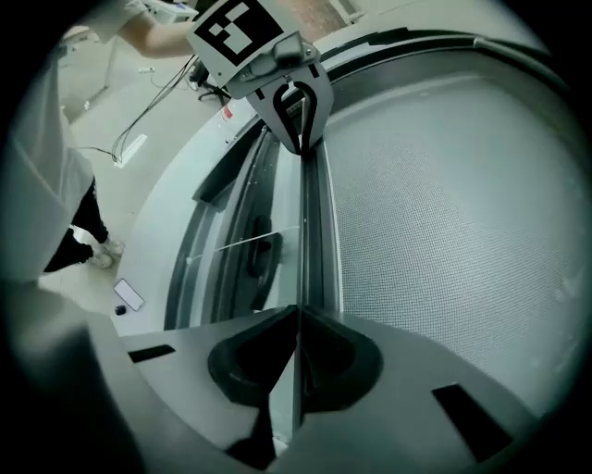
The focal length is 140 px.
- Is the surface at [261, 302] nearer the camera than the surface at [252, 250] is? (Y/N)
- Y
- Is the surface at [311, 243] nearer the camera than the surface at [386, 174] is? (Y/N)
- Y
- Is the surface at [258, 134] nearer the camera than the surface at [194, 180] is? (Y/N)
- Y
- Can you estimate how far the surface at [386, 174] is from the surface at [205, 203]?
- Best guess: 97.3 cm.
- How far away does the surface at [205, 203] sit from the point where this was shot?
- Depth: 80.6 cm.
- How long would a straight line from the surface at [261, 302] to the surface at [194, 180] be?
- Roughly 97.9 cm.
